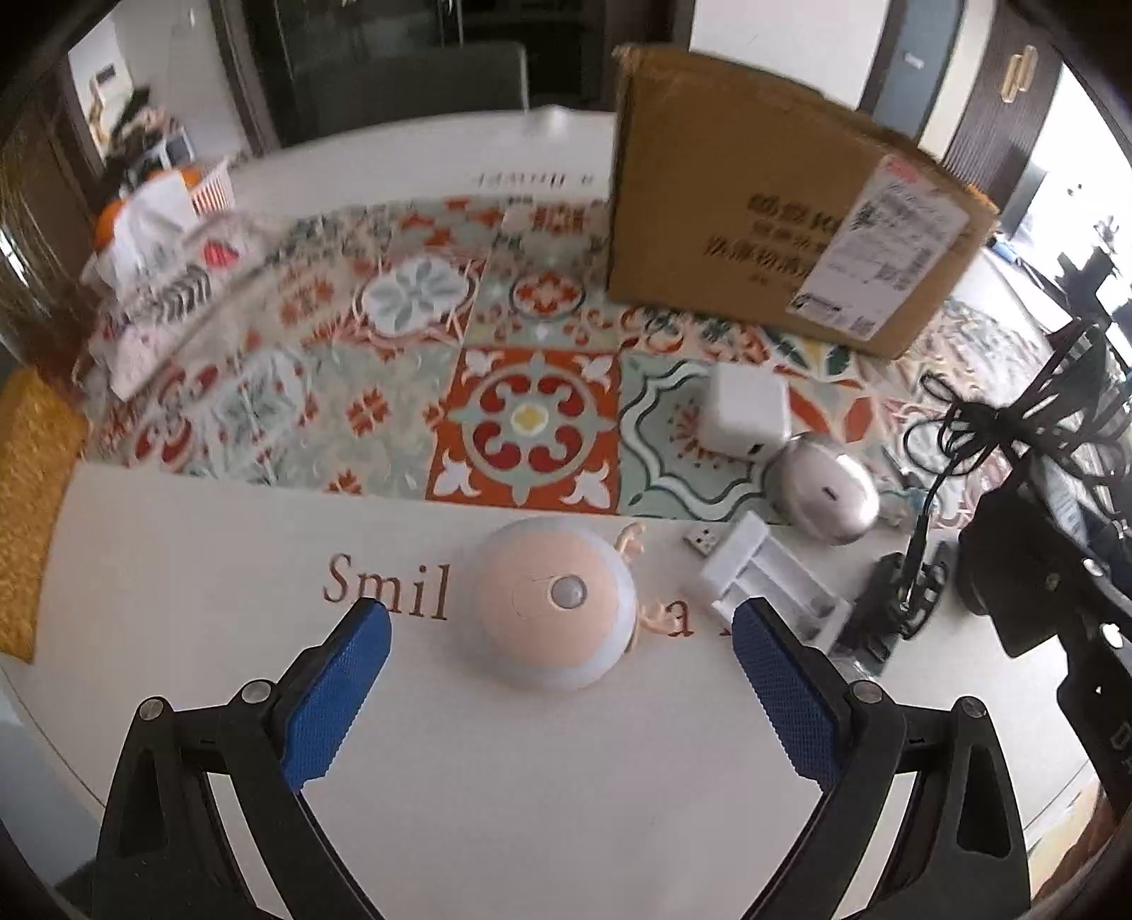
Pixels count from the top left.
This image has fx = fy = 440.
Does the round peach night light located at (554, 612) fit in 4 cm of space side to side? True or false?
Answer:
false
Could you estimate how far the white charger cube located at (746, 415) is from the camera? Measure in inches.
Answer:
7.7 in
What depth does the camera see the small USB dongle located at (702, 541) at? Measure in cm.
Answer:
19.5 cm
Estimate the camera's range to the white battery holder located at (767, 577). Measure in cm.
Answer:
18.7 cm
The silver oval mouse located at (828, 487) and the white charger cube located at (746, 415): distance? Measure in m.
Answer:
0.054 m
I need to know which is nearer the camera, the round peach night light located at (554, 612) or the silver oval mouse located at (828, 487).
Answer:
the round peach night light
